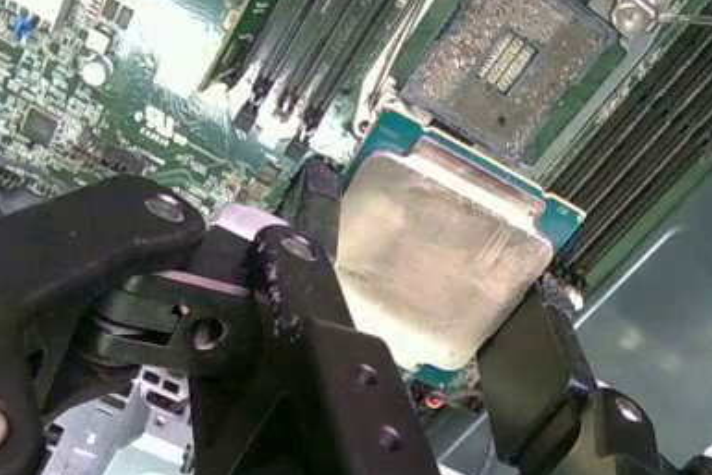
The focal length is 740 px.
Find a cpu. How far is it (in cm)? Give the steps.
Position in the image: (439, 254)
Edges: (340, 200), (519, 304)
Size in pixels = sqrt((519 - 340)^2 + (304 - 200)^2) = 207 px
Real size ≈ 4.2 cm
Distance = focal length * real size / size in pixels = 740 * 4.2 / 207 = 15.0 cm
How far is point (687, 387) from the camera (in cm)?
23.9
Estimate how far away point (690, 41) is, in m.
0.25
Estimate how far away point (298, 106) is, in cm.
26.4
